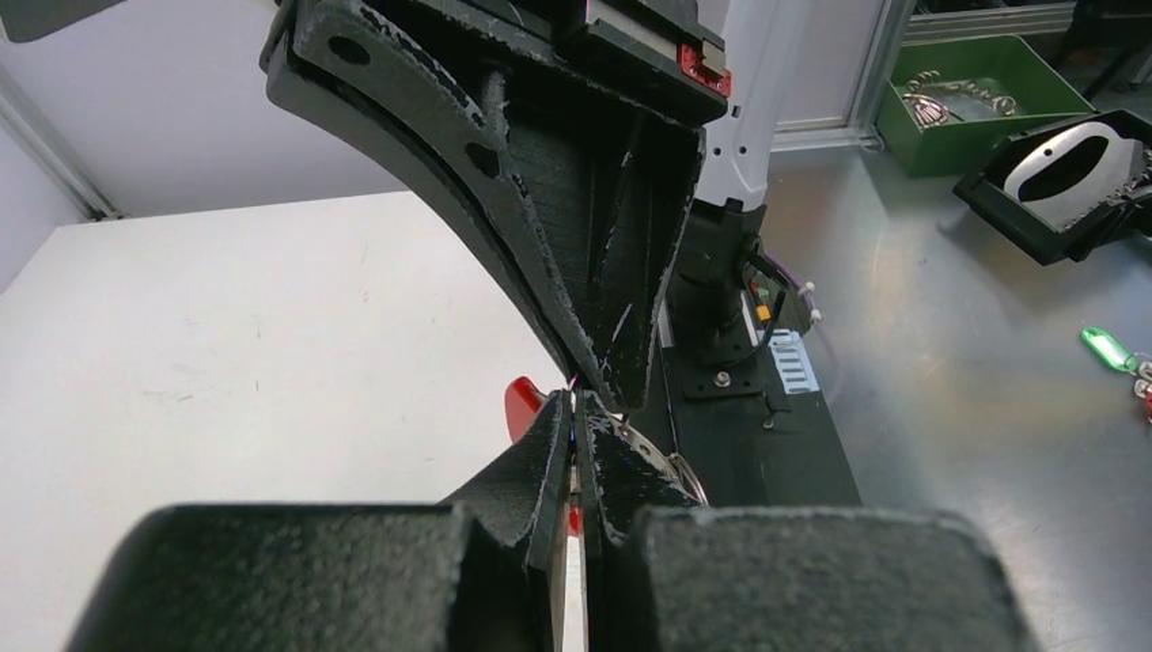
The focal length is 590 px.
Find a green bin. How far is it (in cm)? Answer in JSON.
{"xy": [938, 150], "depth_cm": 65.1}
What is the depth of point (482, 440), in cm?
49.5
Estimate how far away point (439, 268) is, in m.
0.635
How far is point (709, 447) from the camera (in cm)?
47.7
